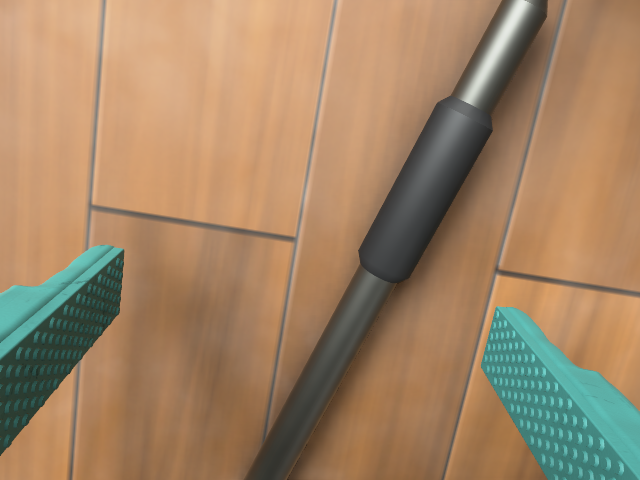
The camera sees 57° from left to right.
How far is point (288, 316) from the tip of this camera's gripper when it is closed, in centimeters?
3.4

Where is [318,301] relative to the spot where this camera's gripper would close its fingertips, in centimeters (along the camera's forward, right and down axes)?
(3.1, 0.4, 0.1)

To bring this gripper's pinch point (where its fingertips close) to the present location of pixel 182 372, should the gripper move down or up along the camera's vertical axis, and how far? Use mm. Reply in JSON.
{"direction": "down", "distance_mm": 31}

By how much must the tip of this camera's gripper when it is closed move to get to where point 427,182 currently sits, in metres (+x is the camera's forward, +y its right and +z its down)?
(-0.004, 0.041, -0.044)

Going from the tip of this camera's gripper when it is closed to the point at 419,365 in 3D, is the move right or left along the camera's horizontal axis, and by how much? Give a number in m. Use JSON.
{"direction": "right", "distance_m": 0.045}

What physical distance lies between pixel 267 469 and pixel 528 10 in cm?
19.5

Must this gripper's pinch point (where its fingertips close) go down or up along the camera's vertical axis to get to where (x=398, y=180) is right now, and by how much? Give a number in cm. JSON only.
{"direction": "up", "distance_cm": 4.5}

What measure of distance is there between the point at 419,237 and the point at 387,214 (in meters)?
0.014

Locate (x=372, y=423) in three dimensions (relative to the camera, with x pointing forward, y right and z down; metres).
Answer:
(0.252, 0.022, 0.078)

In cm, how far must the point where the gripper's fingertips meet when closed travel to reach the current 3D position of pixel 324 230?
3.7

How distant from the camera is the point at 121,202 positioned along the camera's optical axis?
226 mm

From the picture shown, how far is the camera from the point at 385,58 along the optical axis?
214 mm

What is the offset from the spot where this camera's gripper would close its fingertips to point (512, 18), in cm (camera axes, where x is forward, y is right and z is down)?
(-1.5, 6.6, -9.6)

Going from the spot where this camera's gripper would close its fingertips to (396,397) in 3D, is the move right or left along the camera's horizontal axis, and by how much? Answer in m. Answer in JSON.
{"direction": "right", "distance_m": 0.036}

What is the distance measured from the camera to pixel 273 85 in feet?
0.708

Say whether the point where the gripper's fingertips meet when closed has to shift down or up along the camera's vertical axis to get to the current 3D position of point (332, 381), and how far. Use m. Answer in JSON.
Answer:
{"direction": "down", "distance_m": 0.030}

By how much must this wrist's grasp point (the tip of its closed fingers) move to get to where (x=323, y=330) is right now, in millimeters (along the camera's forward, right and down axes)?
(34, 6, 13)

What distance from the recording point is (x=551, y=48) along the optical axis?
0.214 metres

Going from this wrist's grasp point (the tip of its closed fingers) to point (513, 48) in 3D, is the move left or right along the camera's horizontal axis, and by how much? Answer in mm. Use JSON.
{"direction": "right", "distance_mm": 67}
